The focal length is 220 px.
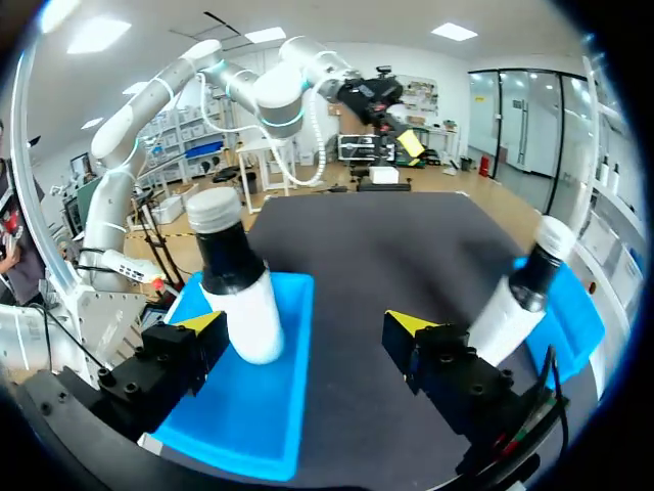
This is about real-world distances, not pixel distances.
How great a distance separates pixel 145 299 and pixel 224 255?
1.450ft

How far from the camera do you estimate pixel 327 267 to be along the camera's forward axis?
1.243ft

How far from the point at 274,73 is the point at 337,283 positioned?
0.426 meters

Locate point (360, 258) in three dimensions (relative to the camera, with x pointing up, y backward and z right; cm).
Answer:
(-3.5, -39.4, 8.3)

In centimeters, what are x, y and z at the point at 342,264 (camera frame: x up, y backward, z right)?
(-4.4, -38.2, 4.9)

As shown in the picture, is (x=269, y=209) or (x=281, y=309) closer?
(x=281, y=309)

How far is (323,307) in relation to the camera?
305mm

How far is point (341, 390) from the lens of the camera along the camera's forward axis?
198 mm

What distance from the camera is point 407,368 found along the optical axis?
2.85 inches

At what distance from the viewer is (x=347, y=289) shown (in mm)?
330

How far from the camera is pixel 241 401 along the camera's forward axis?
18.6 centimetres

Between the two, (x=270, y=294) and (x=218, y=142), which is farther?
(x=218, y=142)

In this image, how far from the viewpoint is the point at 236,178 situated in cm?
266.9

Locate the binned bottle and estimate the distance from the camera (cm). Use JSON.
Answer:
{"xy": [235, 293], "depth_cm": 15.3}

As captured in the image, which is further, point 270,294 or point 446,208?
point 446,208

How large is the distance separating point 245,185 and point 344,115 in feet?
8.340

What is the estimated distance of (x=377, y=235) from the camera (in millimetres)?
451

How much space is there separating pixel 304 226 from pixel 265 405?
0.386 meters
